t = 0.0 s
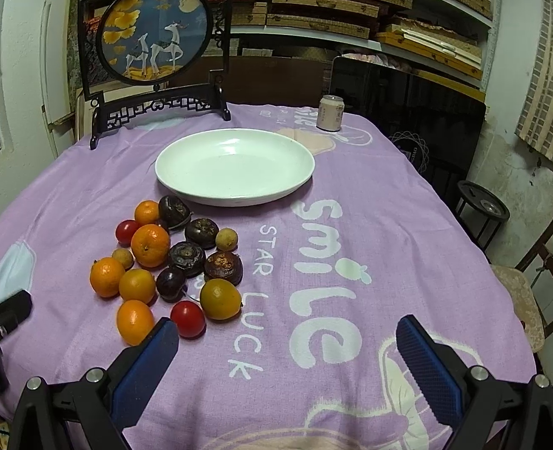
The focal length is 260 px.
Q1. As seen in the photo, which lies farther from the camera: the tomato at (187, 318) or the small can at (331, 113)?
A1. the small can

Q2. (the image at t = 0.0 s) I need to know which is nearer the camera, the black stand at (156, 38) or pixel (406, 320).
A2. pixel (406, 320)

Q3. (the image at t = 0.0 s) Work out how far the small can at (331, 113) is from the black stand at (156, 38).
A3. 0.500 m

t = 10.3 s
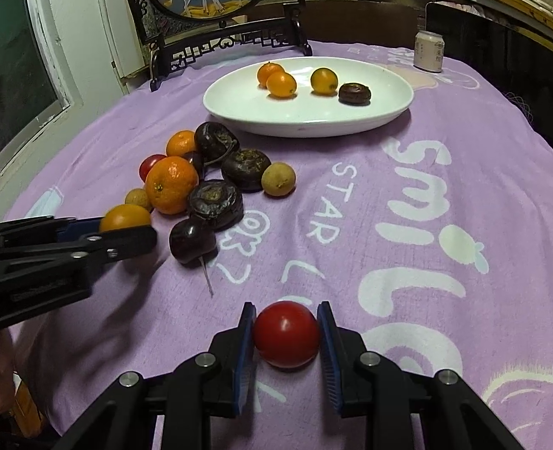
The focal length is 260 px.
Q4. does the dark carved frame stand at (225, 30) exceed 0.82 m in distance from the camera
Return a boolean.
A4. false

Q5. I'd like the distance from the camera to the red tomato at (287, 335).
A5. 0.099 m

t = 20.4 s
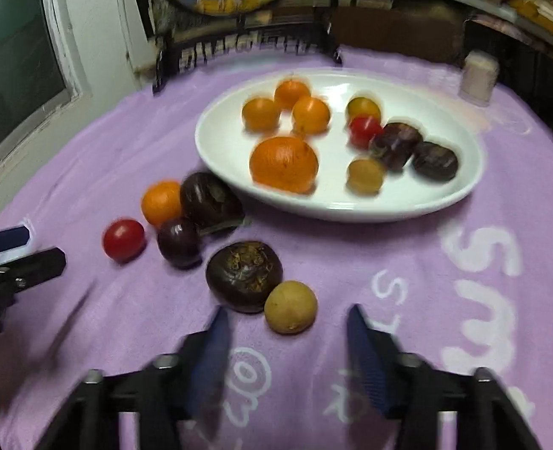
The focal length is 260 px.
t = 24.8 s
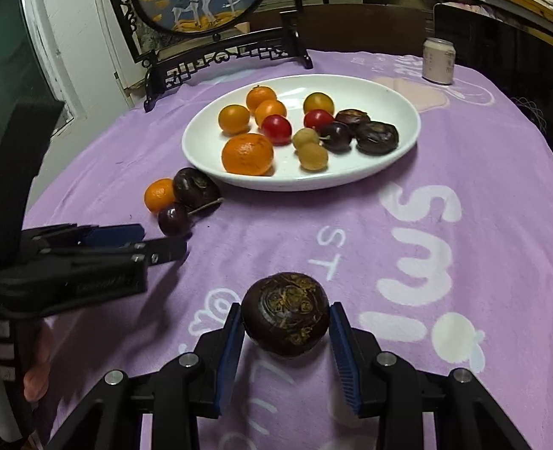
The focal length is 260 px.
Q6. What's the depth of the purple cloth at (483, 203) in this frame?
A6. 0.173 m

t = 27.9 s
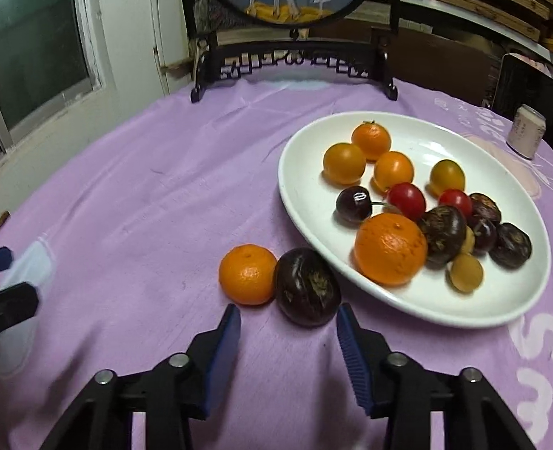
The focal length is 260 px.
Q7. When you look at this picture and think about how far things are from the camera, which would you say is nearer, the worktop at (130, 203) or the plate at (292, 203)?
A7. the plate

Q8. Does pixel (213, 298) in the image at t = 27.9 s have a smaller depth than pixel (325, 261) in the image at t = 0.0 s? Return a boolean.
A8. true

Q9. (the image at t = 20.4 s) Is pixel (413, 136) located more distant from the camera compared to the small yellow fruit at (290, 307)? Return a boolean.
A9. true

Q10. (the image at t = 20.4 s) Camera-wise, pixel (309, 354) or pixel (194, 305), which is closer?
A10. pixel (309, 354)

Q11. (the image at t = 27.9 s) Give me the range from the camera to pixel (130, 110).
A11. 1.116 m

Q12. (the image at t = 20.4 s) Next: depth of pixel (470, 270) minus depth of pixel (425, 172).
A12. -0.043 m

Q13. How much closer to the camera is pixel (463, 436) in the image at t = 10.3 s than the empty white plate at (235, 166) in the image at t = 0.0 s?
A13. 0.404 m

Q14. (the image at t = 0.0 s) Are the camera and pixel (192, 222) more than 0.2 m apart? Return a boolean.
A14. true

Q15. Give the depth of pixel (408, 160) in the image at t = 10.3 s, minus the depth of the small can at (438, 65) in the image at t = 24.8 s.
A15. -0.139 m

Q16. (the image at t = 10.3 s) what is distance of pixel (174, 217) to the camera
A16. 0.200 m

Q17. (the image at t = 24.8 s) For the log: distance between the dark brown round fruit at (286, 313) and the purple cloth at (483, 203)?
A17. 0.194 m

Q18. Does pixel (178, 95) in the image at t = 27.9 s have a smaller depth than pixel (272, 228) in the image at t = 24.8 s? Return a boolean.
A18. false

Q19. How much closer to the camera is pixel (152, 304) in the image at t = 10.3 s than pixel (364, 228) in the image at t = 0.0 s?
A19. 0.184 m

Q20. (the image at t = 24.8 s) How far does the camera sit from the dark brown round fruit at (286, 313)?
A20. 0.104 m

